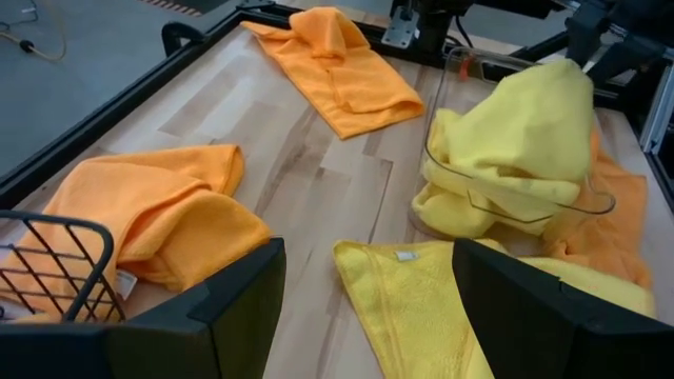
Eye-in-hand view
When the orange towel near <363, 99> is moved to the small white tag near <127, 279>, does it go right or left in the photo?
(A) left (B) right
A
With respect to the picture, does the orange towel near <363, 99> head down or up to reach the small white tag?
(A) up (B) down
B
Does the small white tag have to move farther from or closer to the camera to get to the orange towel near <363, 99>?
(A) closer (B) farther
B
